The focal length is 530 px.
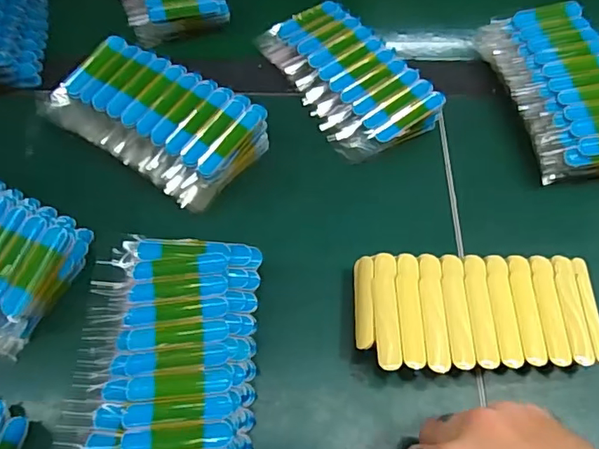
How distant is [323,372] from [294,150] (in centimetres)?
18.1

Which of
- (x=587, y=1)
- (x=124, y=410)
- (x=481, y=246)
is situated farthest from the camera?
(x=587, y=1)

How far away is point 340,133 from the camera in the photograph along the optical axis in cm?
42.3

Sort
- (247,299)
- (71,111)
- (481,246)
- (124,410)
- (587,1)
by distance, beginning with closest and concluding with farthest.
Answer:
1. (124,410)
2. (247,299)
3. (481,246)
4. (71,111)
5. (587,1)

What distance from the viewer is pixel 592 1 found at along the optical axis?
166.5 centimetres

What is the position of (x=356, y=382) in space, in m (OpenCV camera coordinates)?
(0.038, 0.105, 0.347)

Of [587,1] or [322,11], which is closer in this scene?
[322,11]

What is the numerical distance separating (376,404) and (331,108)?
9.34 inches

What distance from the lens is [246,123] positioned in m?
0.402

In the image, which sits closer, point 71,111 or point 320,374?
point 320,374

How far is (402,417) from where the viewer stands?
334mm

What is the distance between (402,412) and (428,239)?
0.423 ft

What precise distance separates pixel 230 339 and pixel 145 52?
251mm

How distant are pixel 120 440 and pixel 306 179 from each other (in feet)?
0.741

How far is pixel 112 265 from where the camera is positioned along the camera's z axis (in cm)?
36.4

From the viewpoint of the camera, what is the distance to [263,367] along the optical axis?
356 mm

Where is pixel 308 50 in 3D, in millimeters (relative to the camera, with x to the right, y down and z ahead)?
(8, -147, 451)

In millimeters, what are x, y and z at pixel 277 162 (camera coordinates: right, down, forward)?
(-17, -50, 432)

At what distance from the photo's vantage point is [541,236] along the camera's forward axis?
391 millimetres

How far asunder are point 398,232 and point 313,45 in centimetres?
17.8

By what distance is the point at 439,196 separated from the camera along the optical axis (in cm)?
41.3

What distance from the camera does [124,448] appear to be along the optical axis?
30.3 centimetres
